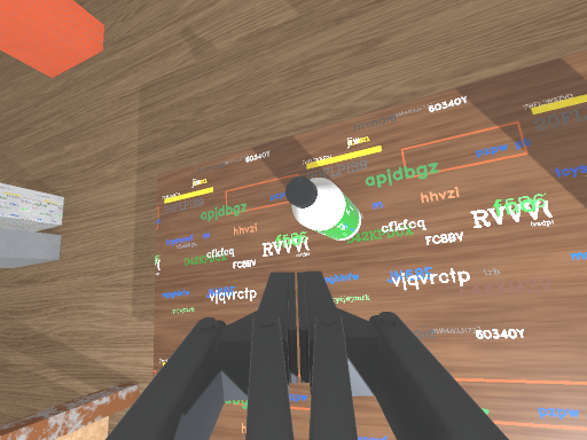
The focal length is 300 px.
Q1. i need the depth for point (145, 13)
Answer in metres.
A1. Approximately 1.86 m

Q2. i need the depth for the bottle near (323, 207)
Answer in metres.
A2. Approximately 0.31 m

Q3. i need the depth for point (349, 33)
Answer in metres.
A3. Approximately 1.26 m

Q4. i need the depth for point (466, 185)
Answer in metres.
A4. Approximately 0.39 m

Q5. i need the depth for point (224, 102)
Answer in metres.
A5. Approximately 1.47 m

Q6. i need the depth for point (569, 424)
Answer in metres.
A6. Approximately 0.31 m

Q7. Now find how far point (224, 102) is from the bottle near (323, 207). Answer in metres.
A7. Approximately 1.34 m

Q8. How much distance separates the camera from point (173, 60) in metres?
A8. Approximately 1.68 m

